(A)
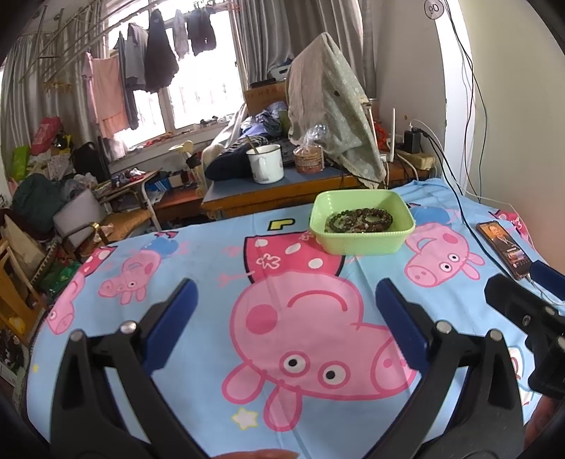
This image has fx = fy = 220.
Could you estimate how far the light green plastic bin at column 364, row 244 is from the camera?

Approximately 0.319 m.

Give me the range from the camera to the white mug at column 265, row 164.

About 0.532 m.

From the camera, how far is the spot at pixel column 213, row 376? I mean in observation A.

Somewhere near 0.197 m.

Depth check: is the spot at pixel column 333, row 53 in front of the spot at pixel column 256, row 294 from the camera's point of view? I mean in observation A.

no

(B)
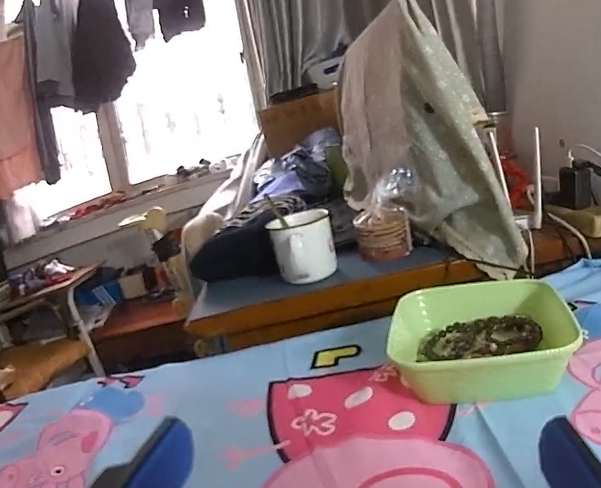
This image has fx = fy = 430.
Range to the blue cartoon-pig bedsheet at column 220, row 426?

I'd estimate 0.382 m.

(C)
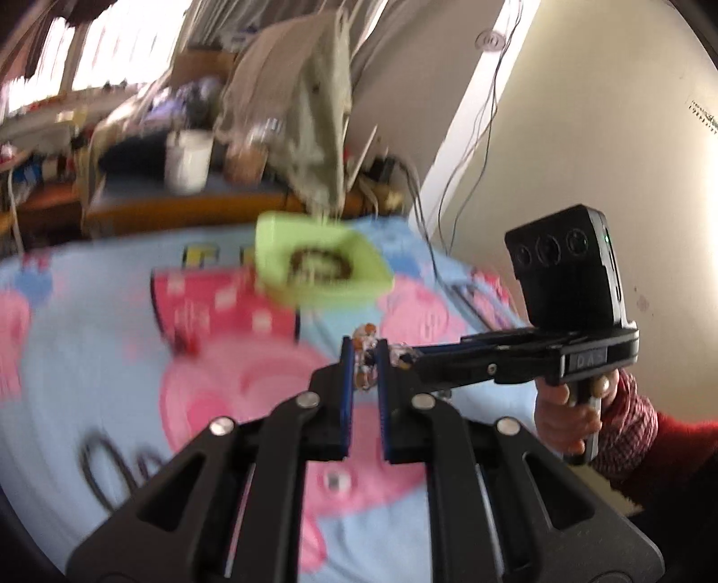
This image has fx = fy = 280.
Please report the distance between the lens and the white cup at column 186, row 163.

It's 0.349 m away.

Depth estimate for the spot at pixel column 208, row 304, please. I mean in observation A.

0.294 m or so.

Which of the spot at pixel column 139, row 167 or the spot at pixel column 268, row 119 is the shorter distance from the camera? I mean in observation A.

The spot at pixel column 268, row 119 is closer.

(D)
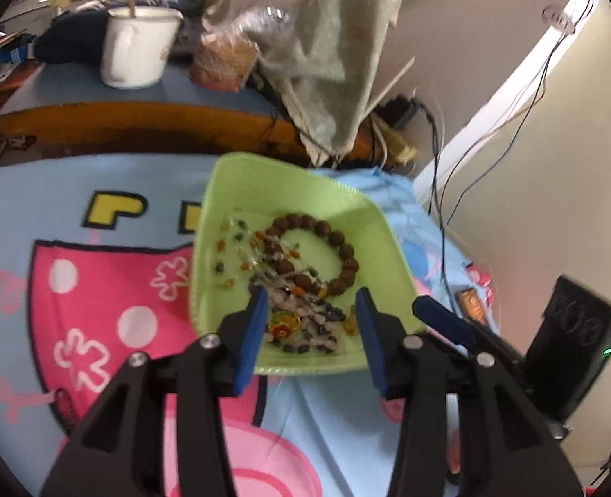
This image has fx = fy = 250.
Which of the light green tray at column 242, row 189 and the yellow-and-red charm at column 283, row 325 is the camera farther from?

The farther one is the light green tray.

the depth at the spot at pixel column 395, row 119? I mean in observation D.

0.402 m from the camera.

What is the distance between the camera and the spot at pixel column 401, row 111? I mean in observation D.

Its depth is about 0.388 m.

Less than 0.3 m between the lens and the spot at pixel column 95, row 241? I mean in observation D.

yes

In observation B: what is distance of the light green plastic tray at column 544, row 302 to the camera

I'd say 0.396 m.

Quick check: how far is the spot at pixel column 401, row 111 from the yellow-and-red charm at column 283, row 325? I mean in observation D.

0.419 m

